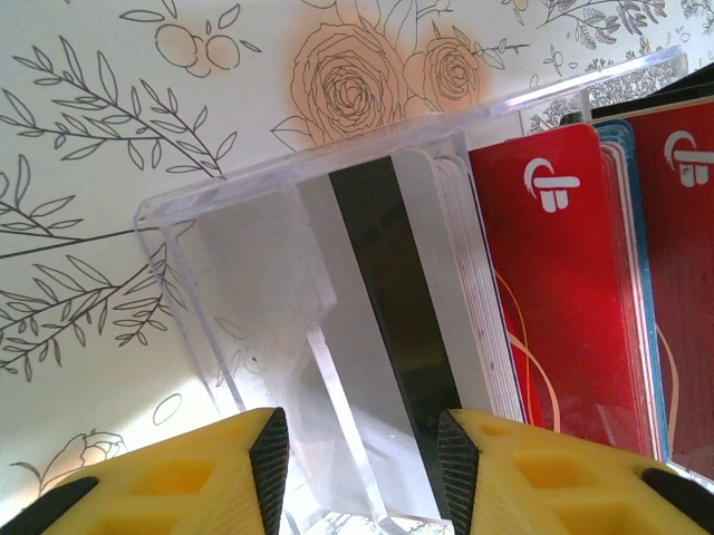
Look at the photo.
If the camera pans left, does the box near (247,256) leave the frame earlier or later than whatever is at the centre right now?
later
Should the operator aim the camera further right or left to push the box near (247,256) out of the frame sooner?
right
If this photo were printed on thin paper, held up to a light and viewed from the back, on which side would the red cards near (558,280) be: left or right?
left
